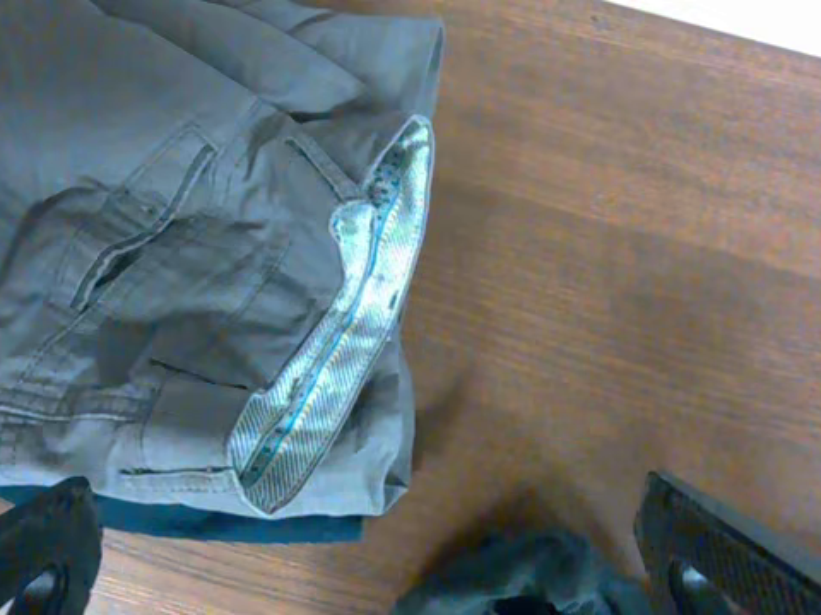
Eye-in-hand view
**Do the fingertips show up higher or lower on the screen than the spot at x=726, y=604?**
Higher

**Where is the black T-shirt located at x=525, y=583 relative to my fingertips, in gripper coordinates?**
Right: 7.8cm, down: 17.8cm and forward: 12.1cm

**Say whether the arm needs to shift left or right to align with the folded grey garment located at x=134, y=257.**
Left

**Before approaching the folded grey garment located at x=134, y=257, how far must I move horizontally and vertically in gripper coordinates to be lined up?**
Left: 11.6cm and down: 2.4cm

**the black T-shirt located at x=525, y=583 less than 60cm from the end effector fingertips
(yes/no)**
Yes

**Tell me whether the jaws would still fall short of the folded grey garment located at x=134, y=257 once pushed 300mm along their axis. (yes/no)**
No

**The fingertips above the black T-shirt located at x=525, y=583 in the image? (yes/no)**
Yes

